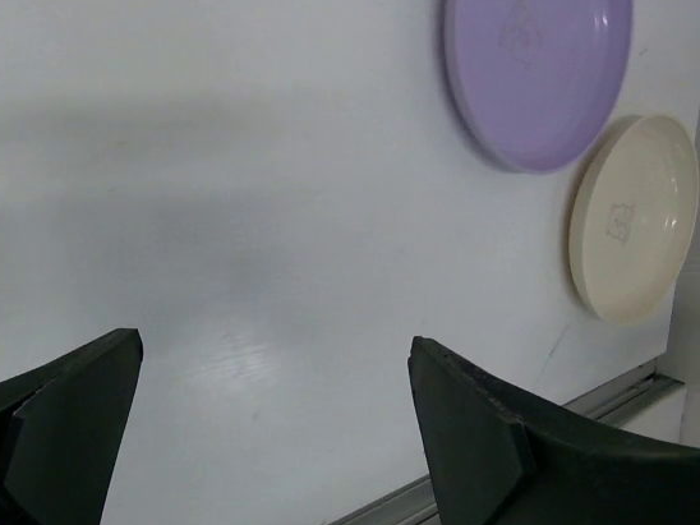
Q1. Is the purple plate at pixel (x=537, y=46) to the gripper's left or to its right?
A1. Right

Q2. How far should I advance the hand so its fingertips are level with the purple plate at pixel (x=537, y=46)?
A2. About 30.3 cm

